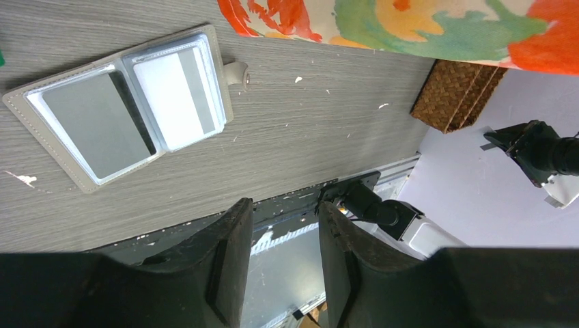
Would you say the card holder at (123,109) is closer to the viewer than the wicker basket at (461,83), or farther from the viewer?
[1] closer
[2] farther
Answer: [1] closer
Does the width of the card holder at (123,109) fall short of 5.1 cm?
[1] No
[2] Yes
Answer: [1] No
In the frame, is the card holder at (123,109) to the right or to the left of the wicker basket at (461,83)?
[1] right
[2] left
Answer: [2] left
